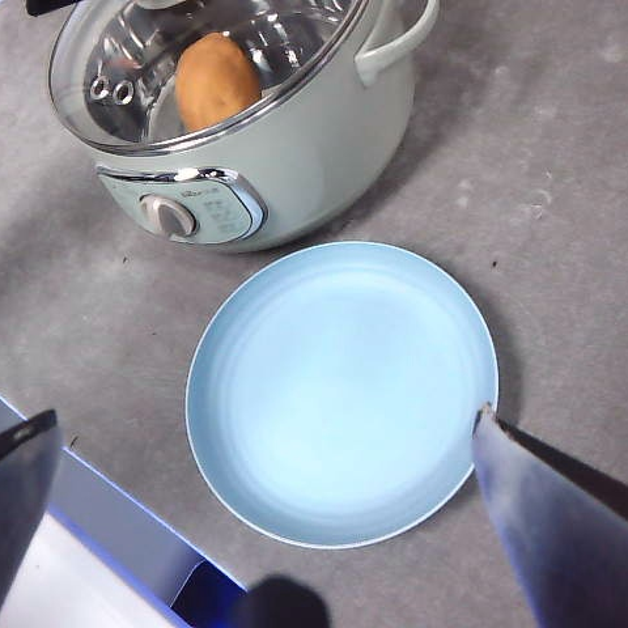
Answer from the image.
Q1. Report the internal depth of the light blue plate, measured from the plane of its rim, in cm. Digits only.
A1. 2

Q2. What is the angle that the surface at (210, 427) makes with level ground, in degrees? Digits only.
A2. 33

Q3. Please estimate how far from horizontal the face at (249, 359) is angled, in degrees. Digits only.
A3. 8

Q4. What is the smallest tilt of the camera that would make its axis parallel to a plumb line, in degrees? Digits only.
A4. 31

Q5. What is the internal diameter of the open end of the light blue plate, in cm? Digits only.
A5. 19

